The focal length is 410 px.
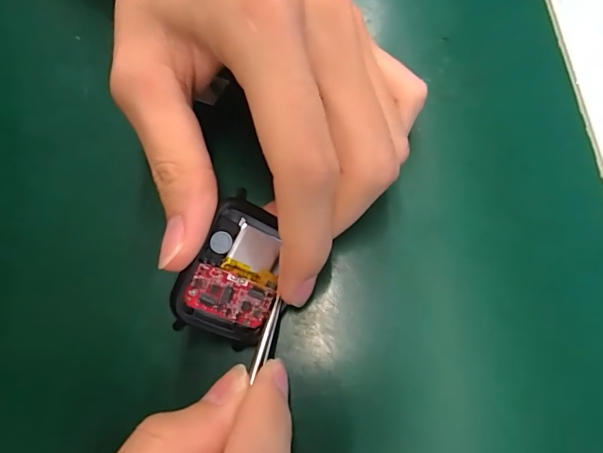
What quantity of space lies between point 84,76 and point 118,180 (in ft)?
0.203

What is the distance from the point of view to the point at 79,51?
205mm

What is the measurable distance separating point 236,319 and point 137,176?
8.3 cm

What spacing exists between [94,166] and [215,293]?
93 millimetres

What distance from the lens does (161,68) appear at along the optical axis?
0.135m

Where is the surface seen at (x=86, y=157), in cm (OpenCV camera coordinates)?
(-9.6, -3.1, 18.6)

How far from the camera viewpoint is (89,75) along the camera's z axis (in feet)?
0.657

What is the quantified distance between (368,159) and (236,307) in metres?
0.065

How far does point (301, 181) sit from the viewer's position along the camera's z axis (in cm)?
11.5

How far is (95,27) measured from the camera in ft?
0.680

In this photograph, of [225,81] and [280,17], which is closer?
[280,17]

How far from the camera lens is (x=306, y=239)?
12.6cm

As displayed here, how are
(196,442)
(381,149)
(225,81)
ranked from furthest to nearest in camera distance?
(225,81) > (381,149) > (196,442)

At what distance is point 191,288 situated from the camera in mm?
132

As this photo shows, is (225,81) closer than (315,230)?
No

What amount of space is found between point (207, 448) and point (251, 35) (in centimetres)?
10.6

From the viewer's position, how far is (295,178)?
115 millimetres

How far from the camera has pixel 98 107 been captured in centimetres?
19.3

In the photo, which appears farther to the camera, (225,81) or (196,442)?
(225,81)

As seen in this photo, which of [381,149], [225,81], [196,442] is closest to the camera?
[196,442]

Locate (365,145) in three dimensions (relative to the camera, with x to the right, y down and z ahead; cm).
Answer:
(2.0, -2.5, 12.9)

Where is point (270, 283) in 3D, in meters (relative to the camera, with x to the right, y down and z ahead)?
(-0.011, 0.020, 0.144)
